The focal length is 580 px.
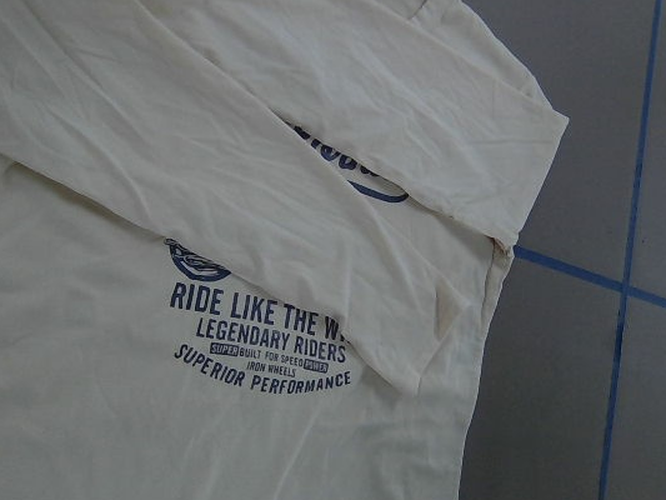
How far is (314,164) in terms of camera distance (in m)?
0.43

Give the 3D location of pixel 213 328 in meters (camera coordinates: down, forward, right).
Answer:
(0.052, 0.383, -0.079)

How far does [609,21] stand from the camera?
0.62m

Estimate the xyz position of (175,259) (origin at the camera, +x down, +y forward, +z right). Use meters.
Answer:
(0.006, 0.375, -0.101)

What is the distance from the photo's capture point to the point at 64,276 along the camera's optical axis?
0.34 metres

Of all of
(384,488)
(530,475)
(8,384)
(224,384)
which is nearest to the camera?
(8,384)

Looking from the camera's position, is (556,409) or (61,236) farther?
(556,409)

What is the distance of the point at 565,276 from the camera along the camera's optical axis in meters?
0.56

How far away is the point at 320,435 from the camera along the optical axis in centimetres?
41.5

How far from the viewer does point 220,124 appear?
1.292ft

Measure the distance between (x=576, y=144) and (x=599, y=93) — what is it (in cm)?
6.9

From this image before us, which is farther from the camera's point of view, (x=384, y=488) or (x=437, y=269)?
(x=437, y=269)

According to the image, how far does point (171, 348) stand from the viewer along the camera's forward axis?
0.37 m

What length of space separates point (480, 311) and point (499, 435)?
110mm

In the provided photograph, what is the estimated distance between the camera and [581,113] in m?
0.58

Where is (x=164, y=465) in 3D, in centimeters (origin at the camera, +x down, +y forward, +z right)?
(13.4, 36.0, -10.5)

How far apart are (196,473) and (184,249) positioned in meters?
0.14

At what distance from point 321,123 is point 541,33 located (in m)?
0.27

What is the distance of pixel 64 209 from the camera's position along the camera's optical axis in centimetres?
34.4

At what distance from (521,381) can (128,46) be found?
1.369ft

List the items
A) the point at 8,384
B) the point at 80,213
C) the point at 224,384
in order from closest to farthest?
the point at 8,384 → the point at 80,213 → the point at 224,384

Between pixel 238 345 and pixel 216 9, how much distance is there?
0.23 meters

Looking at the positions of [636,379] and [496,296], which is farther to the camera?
[636,379]
